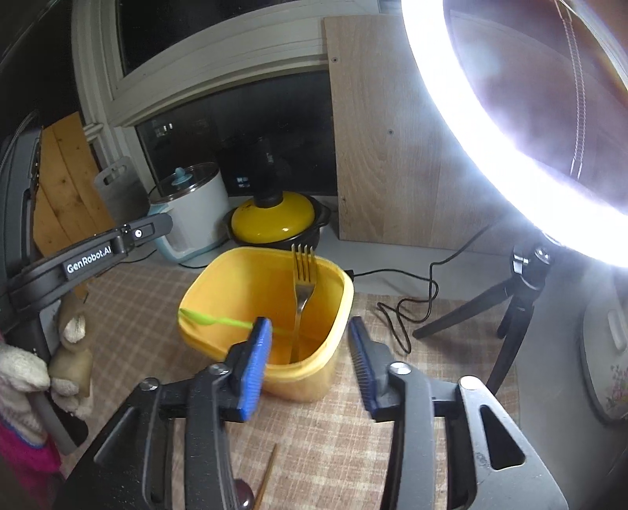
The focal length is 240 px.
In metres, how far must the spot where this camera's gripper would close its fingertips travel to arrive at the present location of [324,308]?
0.111

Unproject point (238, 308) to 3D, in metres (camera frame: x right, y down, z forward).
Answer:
(-0.081, 0.053, 0.260)

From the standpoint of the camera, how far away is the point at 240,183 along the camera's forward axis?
0.581 m

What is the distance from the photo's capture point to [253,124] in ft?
1.513

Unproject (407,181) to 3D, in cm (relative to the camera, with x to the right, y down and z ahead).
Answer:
(15.8, -12.9, 35.4)

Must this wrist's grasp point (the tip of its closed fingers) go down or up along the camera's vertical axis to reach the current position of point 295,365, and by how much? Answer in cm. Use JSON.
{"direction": "down", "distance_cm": 3.3}

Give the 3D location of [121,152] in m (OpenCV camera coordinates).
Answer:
(-0.558, -0.320, 0.495)

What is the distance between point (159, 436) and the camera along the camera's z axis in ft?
0.156

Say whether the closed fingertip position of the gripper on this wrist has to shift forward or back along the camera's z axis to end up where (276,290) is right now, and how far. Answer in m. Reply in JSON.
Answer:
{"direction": "forward", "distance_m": 0.129}

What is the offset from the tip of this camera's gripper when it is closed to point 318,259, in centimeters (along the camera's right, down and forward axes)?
(0.6, -3.8, 8.8)

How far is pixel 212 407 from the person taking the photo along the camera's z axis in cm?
5.8

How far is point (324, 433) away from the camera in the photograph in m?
0.217

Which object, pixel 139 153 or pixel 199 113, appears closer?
pixel 199 113

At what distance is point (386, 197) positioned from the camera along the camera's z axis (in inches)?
15.05

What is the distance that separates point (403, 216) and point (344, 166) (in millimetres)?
133

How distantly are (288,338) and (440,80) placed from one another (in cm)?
31.4

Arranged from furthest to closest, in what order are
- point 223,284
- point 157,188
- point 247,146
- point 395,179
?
1. point 247,146
2. point 157,188
3. point 395,179
4. point 223,284

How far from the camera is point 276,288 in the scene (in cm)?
25.6

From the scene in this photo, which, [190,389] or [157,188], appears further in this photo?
[157,188]

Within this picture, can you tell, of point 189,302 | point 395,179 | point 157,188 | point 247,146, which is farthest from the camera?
point 247,146

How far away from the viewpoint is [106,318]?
14.36 inches

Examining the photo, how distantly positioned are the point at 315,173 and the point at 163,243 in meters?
0.352

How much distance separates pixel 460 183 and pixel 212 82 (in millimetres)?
495

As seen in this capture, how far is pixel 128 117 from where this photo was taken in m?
0.412

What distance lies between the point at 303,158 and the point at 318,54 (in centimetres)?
24.0

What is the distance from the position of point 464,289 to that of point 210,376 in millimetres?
385

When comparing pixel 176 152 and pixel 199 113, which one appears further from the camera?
pixel 176 152
